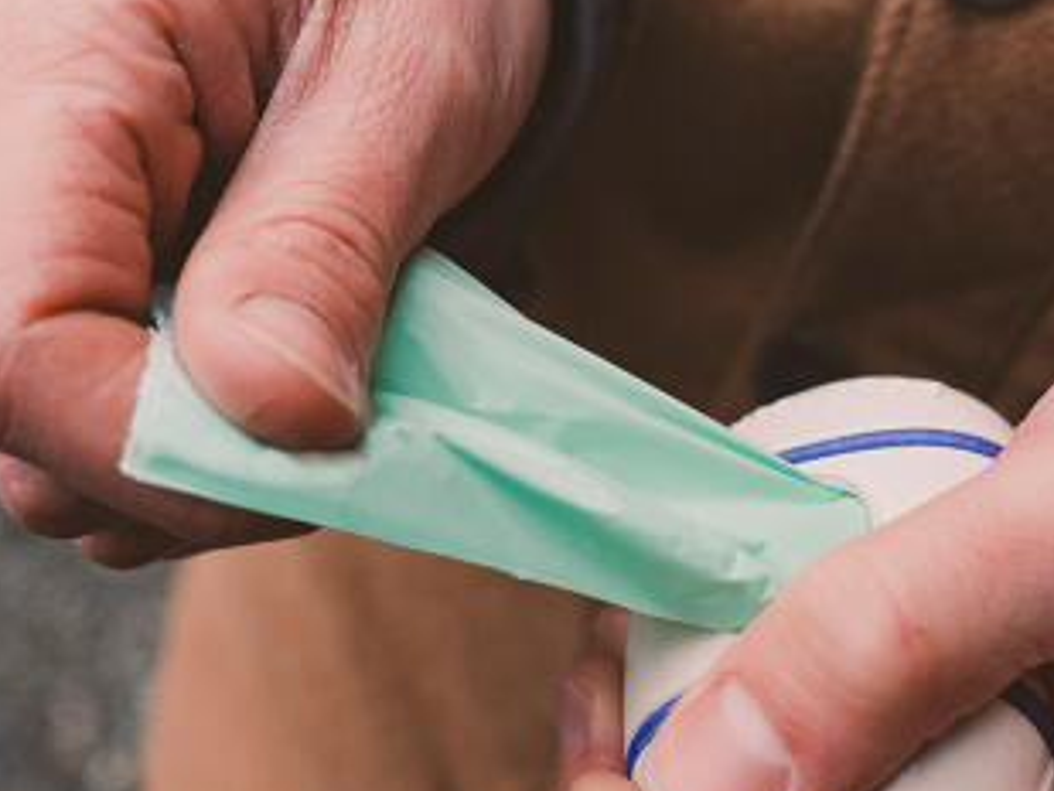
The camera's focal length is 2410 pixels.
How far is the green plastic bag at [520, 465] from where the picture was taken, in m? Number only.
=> 0.309
